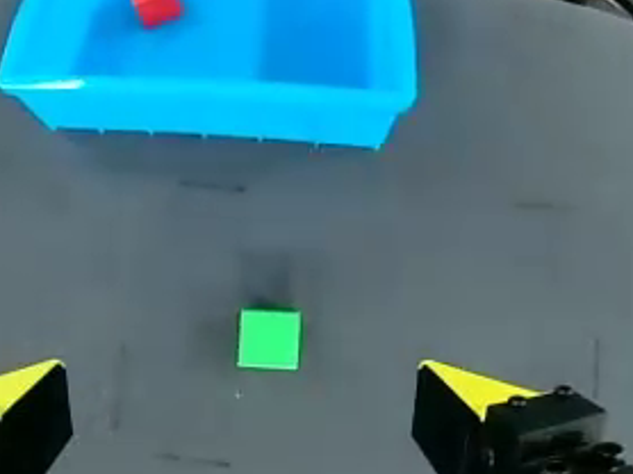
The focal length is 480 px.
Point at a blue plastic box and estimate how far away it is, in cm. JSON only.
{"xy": [292, 44], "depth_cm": 30.8}
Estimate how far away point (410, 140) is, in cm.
28.8
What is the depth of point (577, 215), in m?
0.270
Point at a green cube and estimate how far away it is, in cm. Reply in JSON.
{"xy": [267, 331], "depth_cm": 23.2}
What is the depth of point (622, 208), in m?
0.269
